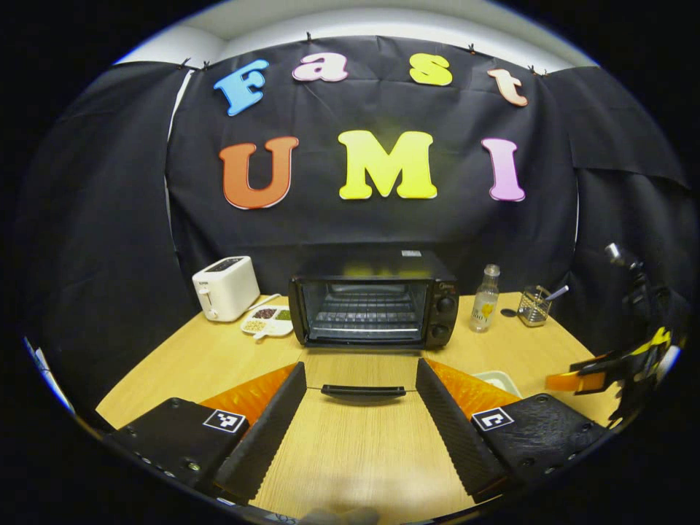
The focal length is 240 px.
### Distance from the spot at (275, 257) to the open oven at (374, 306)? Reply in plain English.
15.4 inches or so.

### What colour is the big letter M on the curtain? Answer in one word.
Yellow

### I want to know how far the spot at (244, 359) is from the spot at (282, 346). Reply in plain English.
Roughly 3.7 inches in a straight line.

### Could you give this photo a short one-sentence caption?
A robot gripper faces a wooden table with kitchen items in front of a black curtain decorated with colourful letters.

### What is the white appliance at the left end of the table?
A toaster

